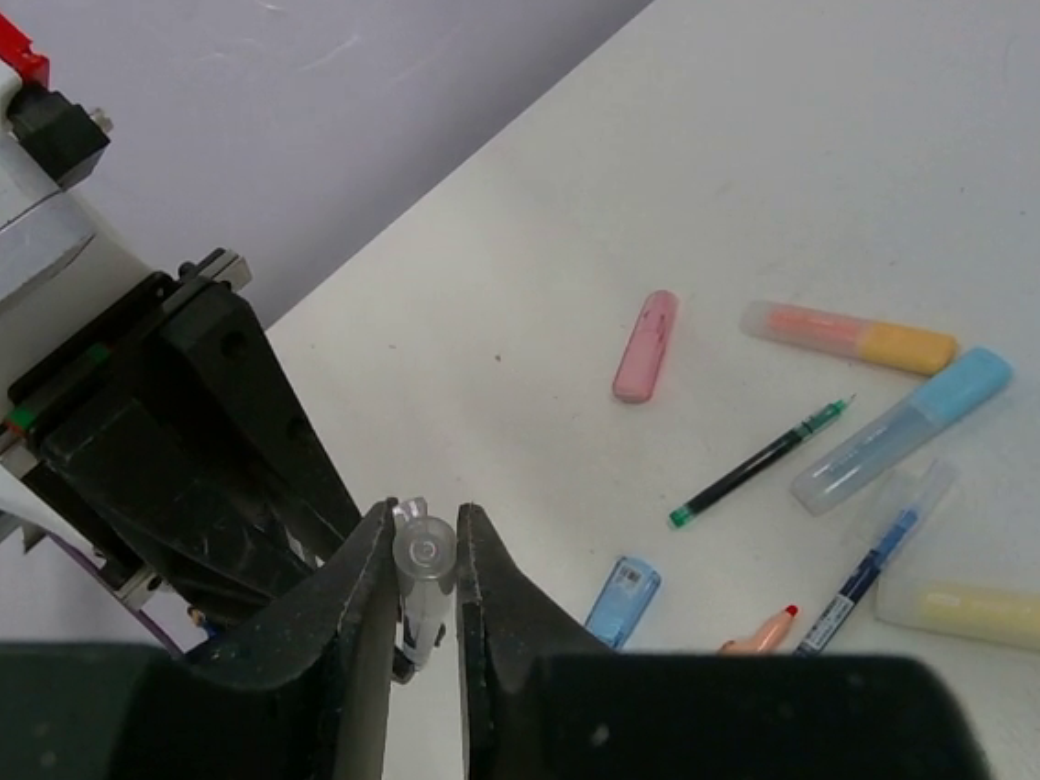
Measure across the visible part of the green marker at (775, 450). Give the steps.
Actual size ≈ 12.5 cm
Endpoints: (671, 523), (854, 396)
Size in the image = √((854 − 671)² + (523 − 396)²) = 223 px
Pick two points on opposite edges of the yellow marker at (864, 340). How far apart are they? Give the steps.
Actual size ≈ 11.9 cm
Endpoints: (744, 318), (953, 357)
Size in the image = √((953 − 744)² + (357 − 318)²) = 213 px
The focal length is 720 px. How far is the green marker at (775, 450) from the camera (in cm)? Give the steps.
Depth = focal length × actual size / size in the image = 720 × 12.5 / 223 = 40.4 cm
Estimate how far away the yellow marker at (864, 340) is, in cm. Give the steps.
Depth = focal length × actual size / size in the image = 720 × 11.9 / 213 = 40.2 cm
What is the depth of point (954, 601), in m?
0.324
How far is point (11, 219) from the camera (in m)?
0.126
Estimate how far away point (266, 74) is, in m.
0.647
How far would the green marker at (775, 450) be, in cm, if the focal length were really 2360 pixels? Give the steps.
Depth = focal length × actual size / size in the image = 2360 × 12.5 / 223 = 132.3 cm
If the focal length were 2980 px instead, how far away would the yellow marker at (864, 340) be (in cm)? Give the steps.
Depth = focal length × actual size / size in the image = 2980 × 11.9 / 213 = 166.5 cm
